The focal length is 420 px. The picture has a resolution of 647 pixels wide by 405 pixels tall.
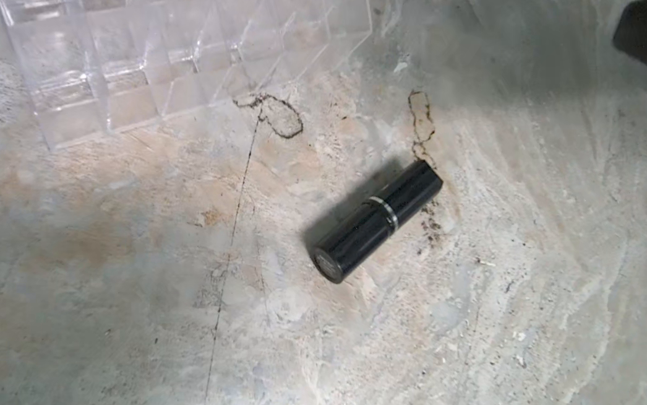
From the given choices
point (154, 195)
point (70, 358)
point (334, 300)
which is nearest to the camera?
point (70, 358)

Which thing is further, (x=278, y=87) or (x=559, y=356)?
(x=559, y=356)

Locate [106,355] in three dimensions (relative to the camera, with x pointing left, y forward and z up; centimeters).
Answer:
(8.6, 15.2, -5.6)

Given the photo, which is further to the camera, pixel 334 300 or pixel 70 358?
pixel 334 300

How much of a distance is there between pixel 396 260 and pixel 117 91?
0.157m

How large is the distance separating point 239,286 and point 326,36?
0.442 ft

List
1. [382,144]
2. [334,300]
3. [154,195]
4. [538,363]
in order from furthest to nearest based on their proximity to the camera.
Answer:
1. [538,363]
2. [382,144]
3. [334,300]
4. [154,195]

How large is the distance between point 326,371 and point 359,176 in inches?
3.63

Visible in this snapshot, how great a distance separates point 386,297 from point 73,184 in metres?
0.155

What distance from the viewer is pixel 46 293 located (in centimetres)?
14.5

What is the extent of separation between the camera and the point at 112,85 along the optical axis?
170mm

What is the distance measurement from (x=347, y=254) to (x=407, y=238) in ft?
0.171

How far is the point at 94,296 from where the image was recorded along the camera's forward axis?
0.154 meters

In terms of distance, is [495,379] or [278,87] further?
[495,379]

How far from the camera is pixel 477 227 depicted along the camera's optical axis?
10.08 inches

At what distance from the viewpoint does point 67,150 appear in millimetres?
158

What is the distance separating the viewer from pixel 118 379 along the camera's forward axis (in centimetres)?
15.2

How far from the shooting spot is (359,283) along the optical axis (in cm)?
21.2

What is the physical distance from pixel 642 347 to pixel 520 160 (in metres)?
0.138

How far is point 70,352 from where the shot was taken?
0.146 metres

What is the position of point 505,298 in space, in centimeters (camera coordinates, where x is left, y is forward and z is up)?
(-10.0, 25.5, -5.1)

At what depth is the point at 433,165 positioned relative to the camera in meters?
0.250

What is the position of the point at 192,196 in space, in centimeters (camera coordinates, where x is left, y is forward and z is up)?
(5.9, 18.0, 0.2)
